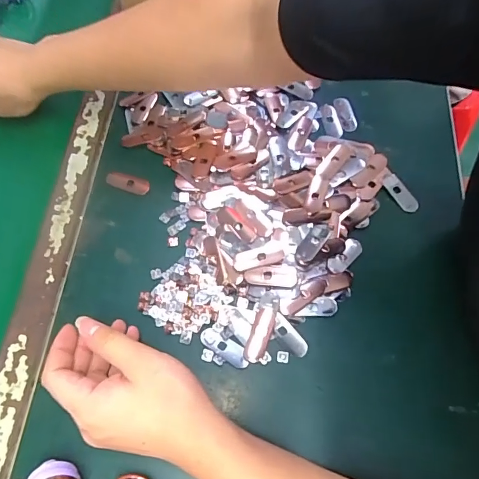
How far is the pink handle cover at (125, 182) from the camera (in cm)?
46.2
